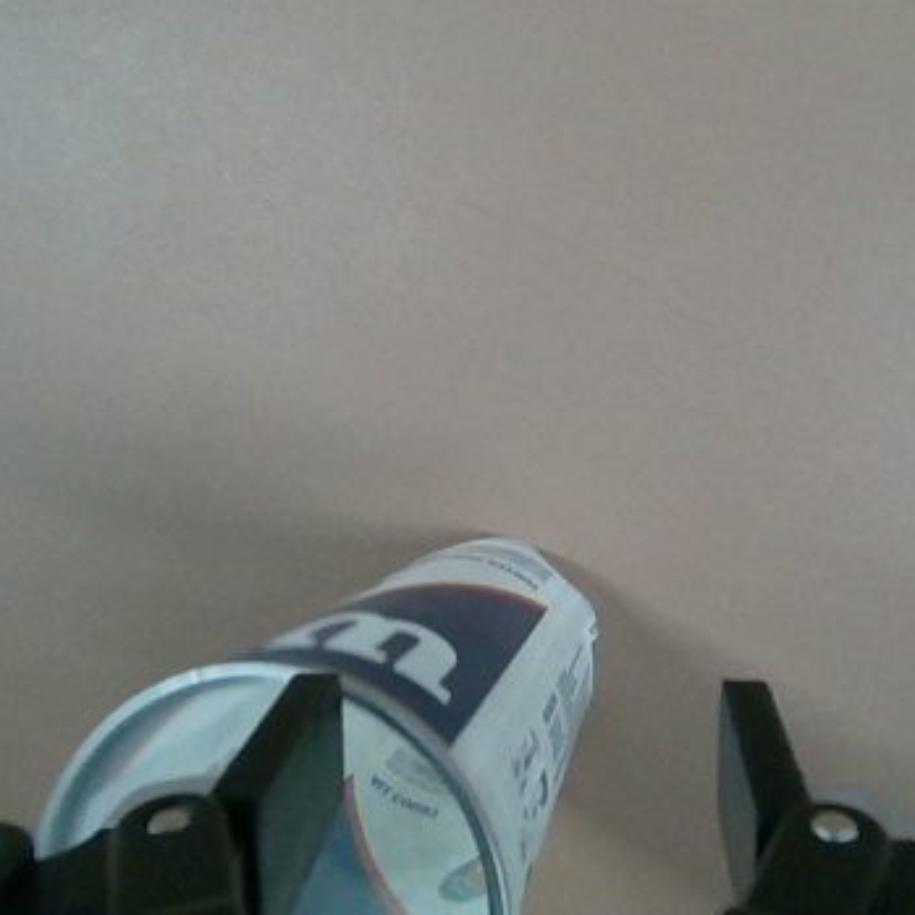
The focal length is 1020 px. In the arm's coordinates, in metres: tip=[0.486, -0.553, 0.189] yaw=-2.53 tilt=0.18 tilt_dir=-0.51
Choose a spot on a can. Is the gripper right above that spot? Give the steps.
Can: at (465, 659)
Going straight down, the gripper lands at: (609, 598)
Error right in the picture ≈ -0.018 m
Error up in the picture ≈ 0.010 m (measured in the arm's xy plane; from this camera angle, the point appears below the landing spot)
Picture right, in the arm's axes = (cos(yaw), sin(yaw)) = (cos(-2.53), sin(-2.53)) = (-0.819, -0.574)
Picture up, in the arm's axes = (-sin(yaw), cos(yaw)) = (0.574, -0.819)
Move = error right × picture right + error up × picture up = -0.018 × (-0.819, -0.574) + 0.010 × (0.574, -0.819) = (0.020, 0.002) m
New position = tip + move = (0.486, -0.553) + (0.020, 0.002) = (0.506, -0.551) m
Length of the move = √(0.020² + 0.002²) = 0.02010 m
Lined up (within 0.02 m)? 0.02010 ≥ 0.02, so no
